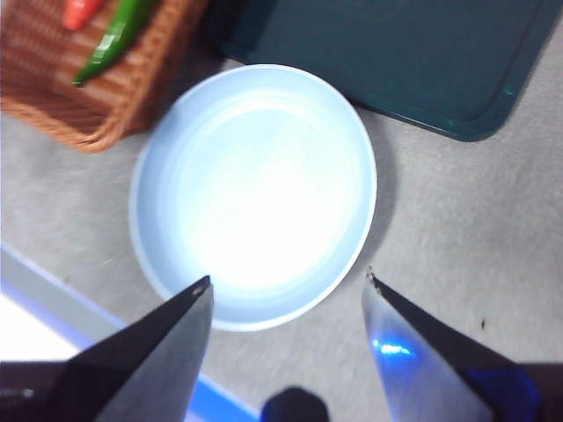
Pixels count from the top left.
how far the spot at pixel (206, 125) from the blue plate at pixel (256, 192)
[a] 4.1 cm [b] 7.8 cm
[b]
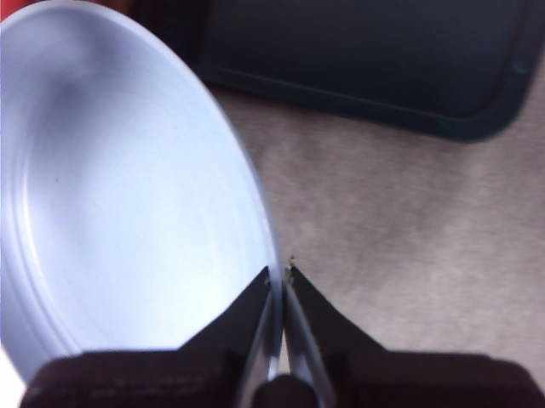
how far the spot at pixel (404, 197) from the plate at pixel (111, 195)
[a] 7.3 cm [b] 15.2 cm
[b]
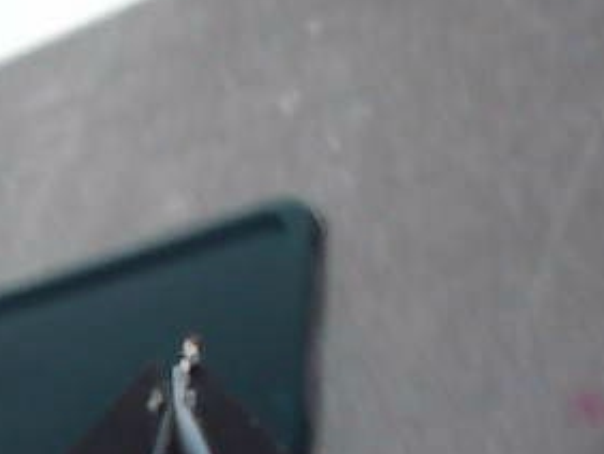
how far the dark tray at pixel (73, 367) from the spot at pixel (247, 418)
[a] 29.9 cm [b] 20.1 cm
[a]
